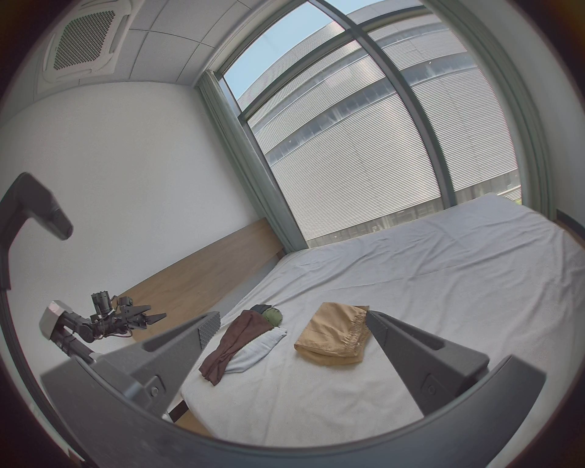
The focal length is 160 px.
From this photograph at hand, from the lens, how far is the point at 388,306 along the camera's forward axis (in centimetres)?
49.0

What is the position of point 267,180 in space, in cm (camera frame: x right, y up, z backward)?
(-24.1, 52.9, -149.7)

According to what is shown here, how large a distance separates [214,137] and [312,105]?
1.11 meters

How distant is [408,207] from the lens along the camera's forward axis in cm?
110.4

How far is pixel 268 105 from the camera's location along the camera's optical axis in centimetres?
135.8

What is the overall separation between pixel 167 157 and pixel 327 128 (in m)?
1.41

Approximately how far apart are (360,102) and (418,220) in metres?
1.03

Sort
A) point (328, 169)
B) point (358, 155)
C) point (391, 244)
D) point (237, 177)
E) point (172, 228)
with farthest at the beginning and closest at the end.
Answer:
1. point (237, 177)
2. point (328, 169)
3. point (358, 155)
4. point (172, 228)
5. point (391, 244)

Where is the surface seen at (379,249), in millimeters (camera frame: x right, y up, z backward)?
(543, -90, -903)

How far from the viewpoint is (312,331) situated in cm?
52.2

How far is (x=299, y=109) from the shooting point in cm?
123.9

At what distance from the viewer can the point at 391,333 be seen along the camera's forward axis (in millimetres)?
62

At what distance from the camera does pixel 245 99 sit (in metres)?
1.44

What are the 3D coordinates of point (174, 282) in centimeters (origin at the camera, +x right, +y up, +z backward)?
(-76.6, -31.1, -86.1)

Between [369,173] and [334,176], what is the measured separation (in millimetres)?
299

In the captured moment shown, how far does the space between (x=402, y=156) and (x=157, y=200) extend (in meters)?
1.90

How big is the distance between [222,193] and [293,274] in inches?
39.86

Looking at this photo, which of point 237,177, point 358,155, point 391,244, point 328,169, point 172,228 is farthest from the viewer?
point 237,177

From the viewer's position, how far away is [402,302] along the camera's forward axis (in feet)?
1.54

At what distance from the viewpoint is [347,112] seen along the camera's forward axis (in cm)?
106.7

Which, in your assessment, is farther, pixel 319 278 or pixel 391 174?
pixel 391 174

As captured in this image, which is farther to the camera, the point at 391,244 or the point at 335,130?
the point at 335,130
